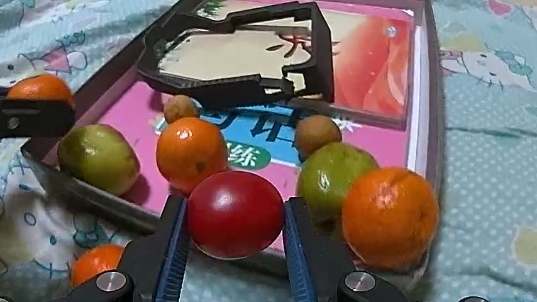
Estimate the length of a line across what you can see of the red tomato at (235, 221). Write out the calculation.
True size ≈ 2.7 cm
Endpoints: (235, 170), (235, 258)
Size in the image = 258 - 170 = 88 px
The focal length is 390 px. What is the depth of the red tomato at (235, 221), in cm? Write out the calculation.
Depth = focal length · true size / size in the image = 390 · 2.7 / 88 = 12.0 cm
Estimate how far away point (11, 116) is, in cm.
14.8
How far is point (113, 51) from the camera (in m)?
0.34
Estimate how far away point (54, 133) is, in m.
0.17
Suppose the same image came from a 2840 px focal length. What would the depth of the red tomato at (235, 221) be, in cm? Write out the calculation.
Depth = focal length · true size / size in the image = 2840 · 2.7 / 88 = 87.1 cm
